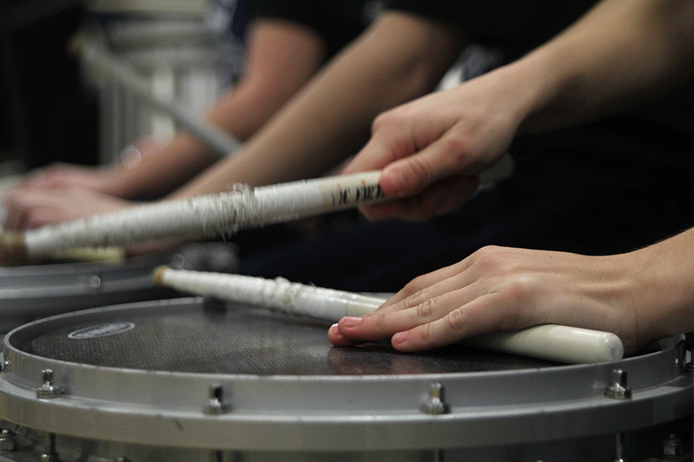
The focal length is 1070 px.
How far apart, point to point, are the drumstick at column 365, row 305 and the white taped drumstick at column 204, row 214 (millimeters)? Answer in a sentence. The vector from the drumstick at column 365, row 305 to the white taped drumstick at column 204, row 214 has a length of 130 mm.
What's the depth of the drumstick at column 365, row 305 in this frame (millimeters)? Answer in a sentence. The estimated depth of the drumstick at column 365, row 305 from the camera is 727 mm.
Okay, and how long is the white taped drumstick at column 204, row 214 (millimeters)? Answer in a sentence. Taking its longest dimension, the white taped drumstick at column 204, row 214 measures about 378 mm.
